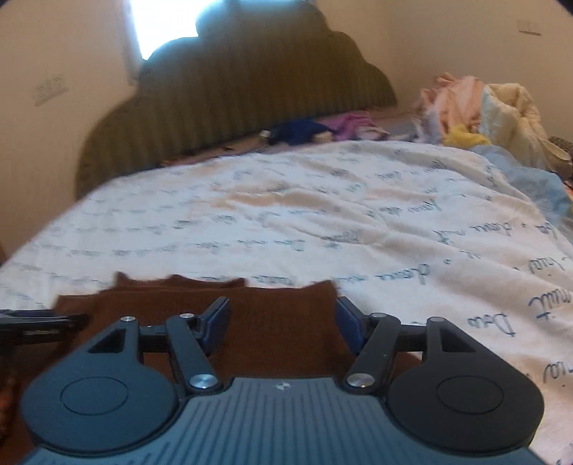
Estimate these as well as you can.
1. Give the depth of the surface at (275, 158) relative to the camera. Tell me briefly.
Estimated at 53.0cm.
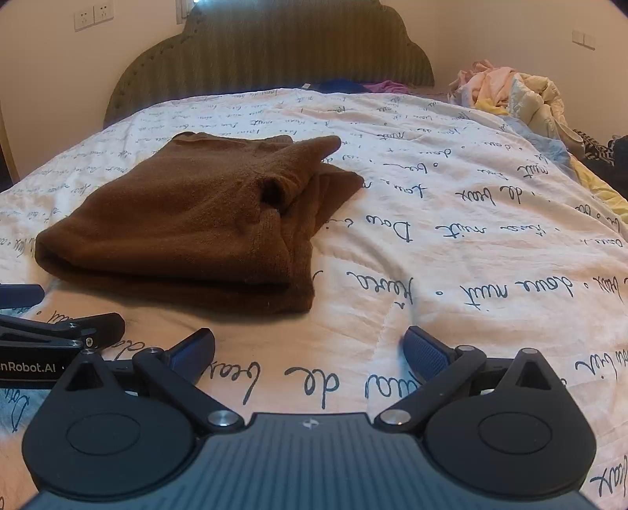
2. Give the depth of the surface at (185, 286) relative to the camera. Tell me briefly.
Estimated at 14.8cm.
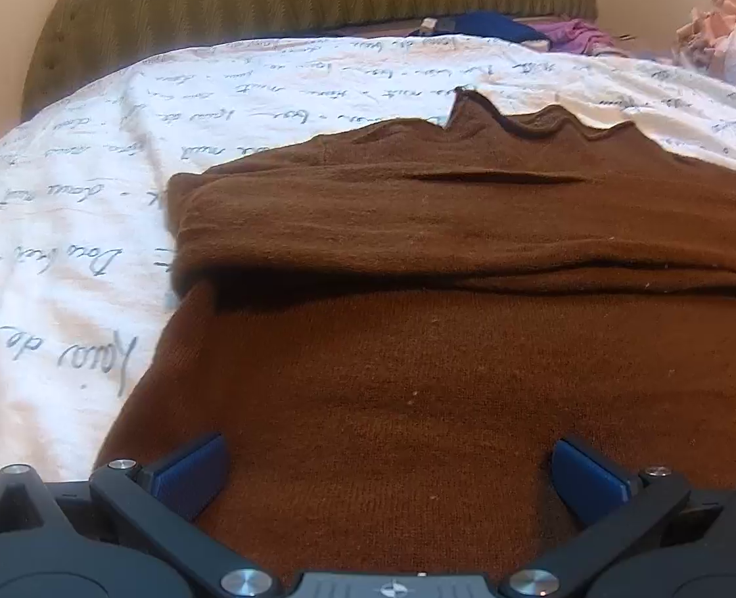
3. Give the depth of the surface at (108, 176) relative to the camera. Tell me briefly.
Estimated at 28.9cm.
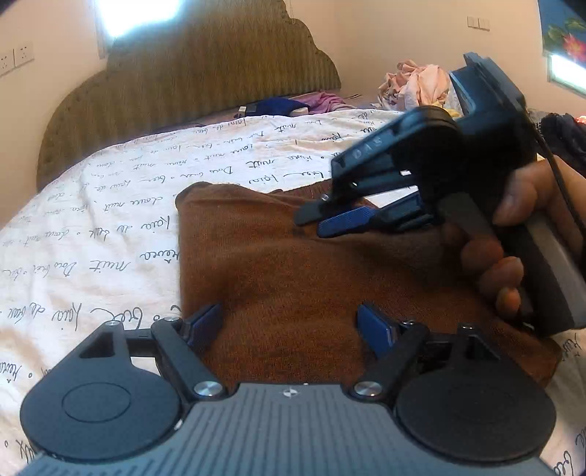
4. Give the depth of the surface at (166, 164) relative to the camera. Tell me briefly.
Estimated at 42.6cm.
